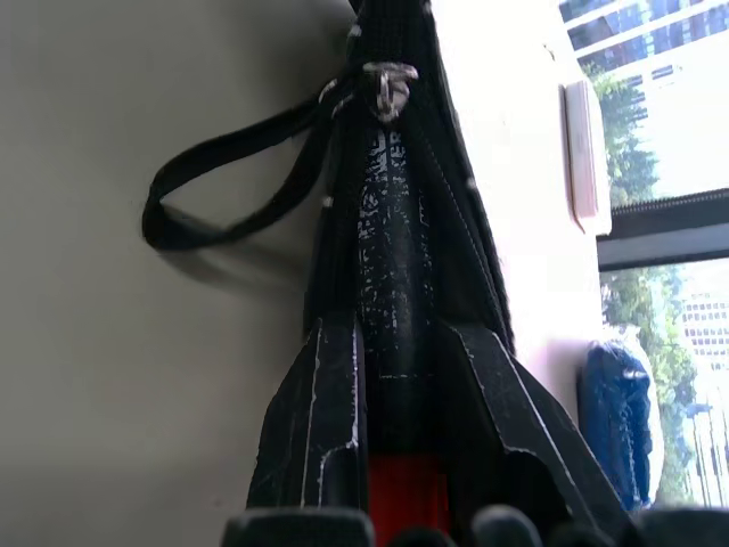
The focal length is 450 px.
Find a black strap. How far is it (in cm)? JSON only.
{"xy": [165, 233], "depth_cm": 10.2}
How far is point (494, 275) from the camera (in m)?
0.103
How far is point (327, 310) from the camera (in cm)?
10.1
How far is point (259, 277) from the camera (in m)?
0.119
